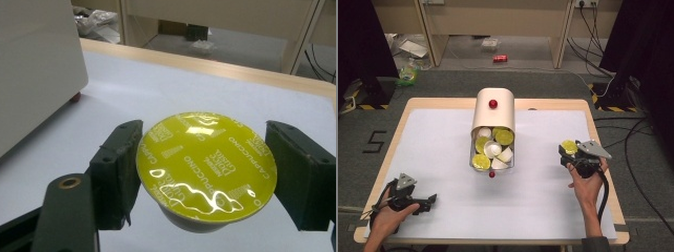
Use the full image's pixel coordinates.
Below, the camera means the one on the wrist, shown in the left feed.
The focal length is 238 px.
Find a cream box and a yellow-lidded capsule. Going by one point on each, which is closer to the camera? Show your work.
Cream box: pixel (4, 72), depth ~ 18.5 cm
Yellow-lidded capsule: pixel (205, 164), depth ~ 8.5 cm
Depths: 8.5 < 18.5
Answer: yellow-lidded capsule
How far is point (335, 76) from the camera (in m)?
1.803
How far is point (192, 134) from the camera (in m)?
0.094
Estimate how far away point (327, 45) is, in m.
1.461
